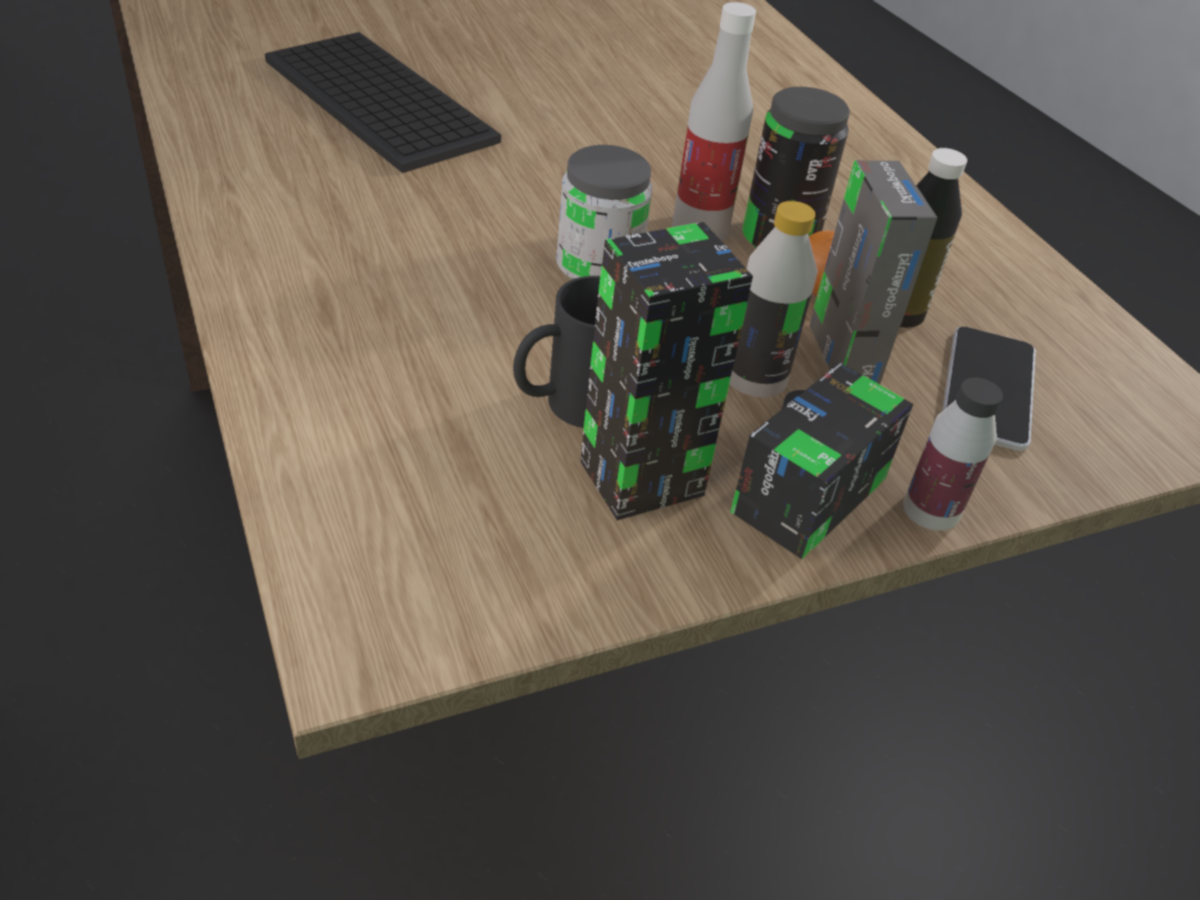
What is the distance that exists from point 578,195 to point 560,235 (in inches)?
2.29

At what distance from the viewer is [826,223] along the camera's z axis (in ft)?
3.946

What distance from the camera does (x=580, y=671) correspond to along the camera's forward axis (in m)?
0.779

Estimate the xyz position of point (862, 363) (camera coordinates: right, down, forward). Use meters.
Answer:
(0.231, -0.076, 0.989)

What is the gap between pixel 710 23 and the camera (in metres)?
1.560

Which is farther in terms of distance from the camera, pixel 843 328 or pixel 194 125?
pixel 194 125

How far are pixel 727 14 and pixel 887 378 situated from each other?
1.170 ft

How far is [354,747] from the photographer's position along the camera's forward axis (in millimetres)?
1757

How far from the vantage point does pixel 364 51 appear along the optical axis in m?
1.362

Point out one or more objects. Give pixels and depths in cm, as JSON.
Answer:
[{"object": "box", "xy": [661, 365], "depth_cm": 76.3}]

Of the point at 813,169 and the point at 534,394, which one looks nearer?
the point at 534,394

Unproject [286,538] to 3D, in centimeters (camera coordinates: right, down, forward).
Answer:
(-22.8, 6.4, 81.7)

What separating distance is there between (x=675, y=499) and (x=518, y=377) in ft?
0.519

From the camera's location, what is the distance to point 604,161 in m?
1.032

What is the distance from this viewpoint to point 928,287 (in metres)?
1.048

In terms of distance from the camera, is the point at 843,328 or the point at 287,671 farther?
the point at 843,328

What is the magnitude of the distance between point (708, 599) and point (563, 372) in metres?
0.221

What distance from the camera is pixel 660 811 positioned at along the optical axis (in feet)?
5.660
